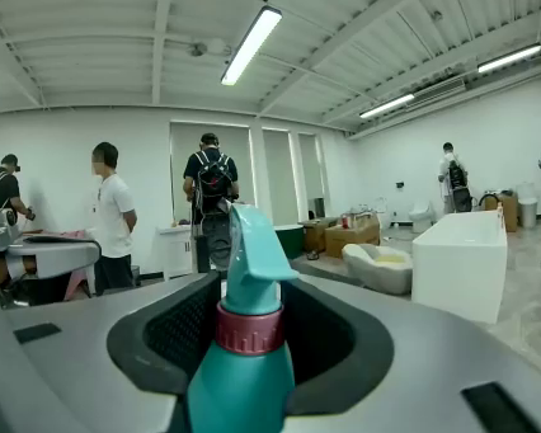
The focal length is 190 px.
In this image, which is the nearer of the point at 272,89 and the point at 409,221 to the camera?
the point at 272,89

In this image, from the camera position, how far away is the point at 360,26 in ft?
4.43

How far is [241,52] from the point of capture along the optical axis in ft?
4.83

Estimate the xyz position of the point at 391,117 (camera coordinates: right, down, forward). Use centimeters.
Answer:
(289.4, -216.5, 373.0)

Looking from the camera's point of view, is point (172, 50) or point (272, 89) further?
point (272, 89)

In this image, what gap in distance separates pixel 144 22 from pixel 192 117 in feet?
6.17

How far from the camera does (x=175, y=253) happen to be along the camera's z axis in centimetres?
253.1

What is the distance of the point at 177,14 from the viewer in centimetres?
107.0

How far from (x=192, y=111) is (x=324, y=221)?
3.17 meters

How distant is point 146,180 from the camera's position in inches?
100.89

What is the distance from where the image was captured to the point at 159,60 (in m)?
1.47

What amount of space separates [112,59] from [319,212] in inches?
189.63

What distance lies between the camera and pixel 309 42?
1.76 m

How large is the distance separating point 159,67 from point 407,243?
4.68 metres

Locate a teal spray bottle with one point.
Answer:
(243, 368)

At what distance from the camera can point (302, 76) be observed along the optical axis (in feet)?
7.37

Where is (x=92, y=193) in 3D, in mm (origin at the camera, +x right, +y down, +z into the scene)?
(-2579, -221, 2107)

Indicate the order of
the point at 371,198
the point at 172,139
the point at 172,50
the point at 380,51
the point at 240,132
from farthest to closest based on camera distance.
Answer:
the point at 371,198 > the point at 240,132 > the point at 172,139 > the point at 380,51 > the point at 172,50
